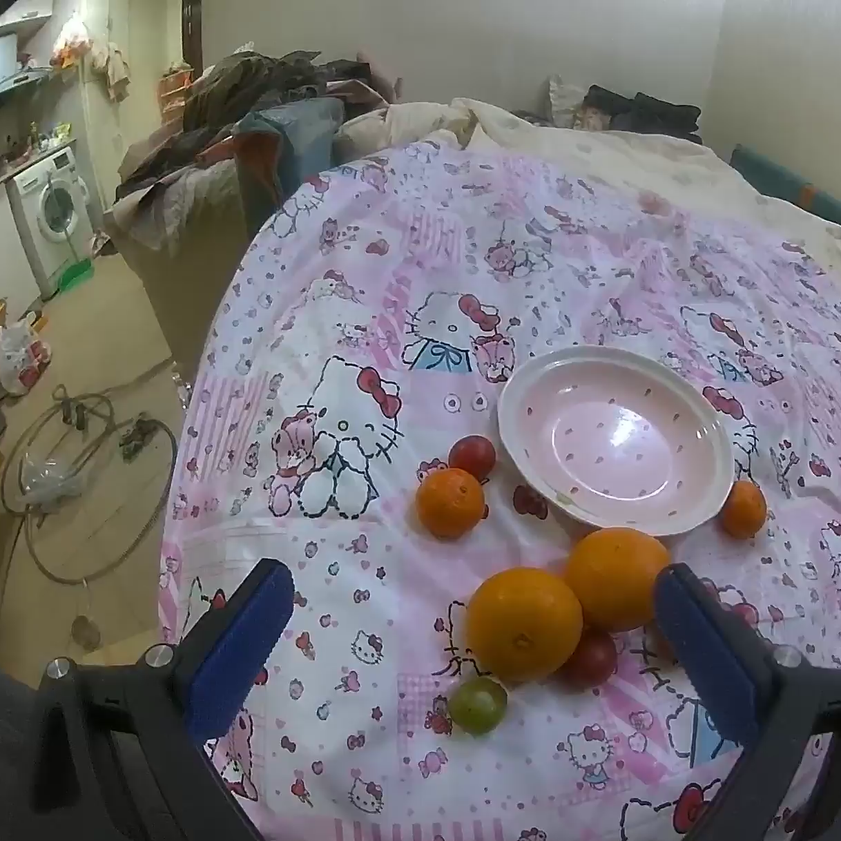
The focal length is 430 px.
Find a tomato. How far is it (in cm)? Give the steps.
Position in the image: (471, 453)
Edges: (453, 445), (494, 464)
Size in pixels = √((494 - 453)² + (464 - 445)²) = 45 px
Actual size ≈ 3.1 cm
Depth = focal length · actual size / size in pixels = 430 · 3.1 / 45 = 29.6 cm
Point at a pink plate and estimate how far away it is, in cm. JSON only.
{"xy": [601, 428], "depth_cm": 35.2}
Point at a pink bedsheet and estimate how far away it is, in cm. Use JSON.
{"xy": [379, 316], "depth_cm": 38.5}
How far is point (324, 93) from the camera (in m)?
0.626
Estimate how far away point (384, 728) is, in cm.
17.6
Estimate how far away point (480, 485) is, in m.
0.272
